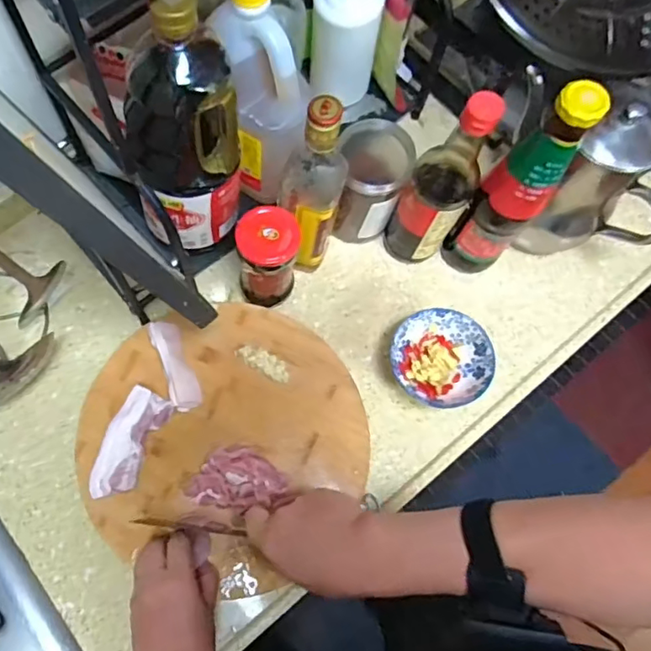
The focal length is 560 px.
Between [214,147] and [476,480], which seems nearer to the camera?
[214,147]

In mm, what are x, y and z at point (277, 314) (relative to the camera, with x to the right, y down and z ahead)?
(-60, -12, 669)

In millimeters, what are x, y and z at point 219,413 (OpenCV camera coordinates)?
(-122, 100, 619)

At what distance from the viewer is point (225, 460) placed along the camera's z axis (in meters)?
0.594

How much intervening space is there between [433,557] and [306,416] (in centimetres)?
24.0

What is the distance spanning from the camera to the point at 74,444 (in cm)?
60.2

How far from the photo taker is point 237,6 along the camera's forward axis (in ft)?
1.621

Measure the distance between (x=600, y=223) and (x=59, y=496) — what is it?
68.1 cm

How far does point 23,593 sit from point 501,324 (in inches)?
24.86

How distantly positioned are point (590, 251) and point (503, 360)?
19.3 cm

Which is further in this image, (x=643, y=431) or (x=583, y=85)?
(x=643, y=431)

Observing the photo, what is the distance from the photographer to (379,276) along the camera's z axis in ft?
2.364

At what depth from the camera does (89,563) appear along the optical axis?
0.569 m

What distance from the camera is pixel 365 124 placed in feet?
1.997

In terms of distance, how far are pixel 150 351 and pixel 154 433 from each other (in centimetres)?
10.1

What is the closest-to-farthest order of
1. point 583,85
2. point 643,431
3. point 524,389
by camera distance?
point 583,85 < point 524,389 < point 643,431

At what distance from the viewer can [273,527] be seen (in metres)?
0.501

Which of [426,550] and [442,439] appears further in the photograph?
[442,439]

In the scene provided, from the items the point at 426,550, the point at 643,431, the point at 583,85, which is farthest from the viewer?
the point at 643,431

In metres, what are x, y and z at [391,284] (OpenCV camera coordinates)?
(0.077, -0.049, 0.718)

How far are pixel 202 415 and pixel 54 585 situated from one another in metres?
0.240

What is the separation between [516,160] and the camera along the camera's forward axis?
55.6 centimetres

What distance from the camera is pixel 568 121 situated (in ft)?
1.624
